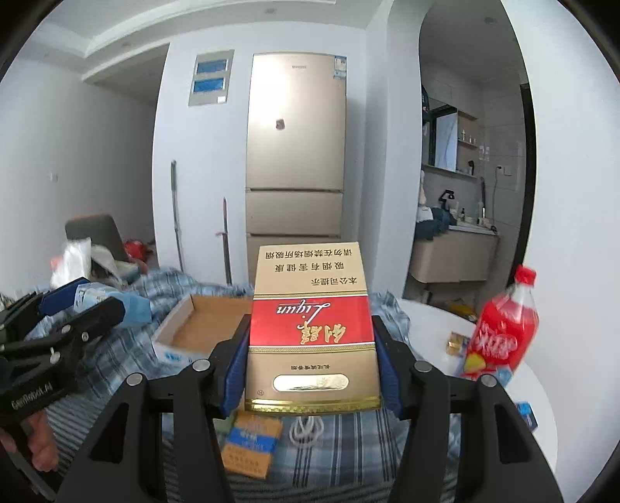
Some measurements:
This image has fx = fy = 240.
(1) Please tell me whether the open brown cardboard tray seen at [202, 329] or the surface at [264, 156] is farther from the camera.
Solution: The surface at [264, 156]
(2) Please tell me whether the gold-and-red cardboard carton seen at [310, 329] or the surface at [429, 269] is farther from the camera.
Solution: The surface at [429, 269]
(3) Please tell me whether the surface at [419, 252] or the surface at [409, 291] is farther from the camera.
Solution: The surface at [409, 291]
(4) Please tell me whether the surface at [413, 183] or the surface at [443, 115] is farther from the camera.
Solution: The surface at [443, 115]
(5) Please tell me the depth of the surface at [206, 451] as seen from the camera.
Solution: 0.04 m
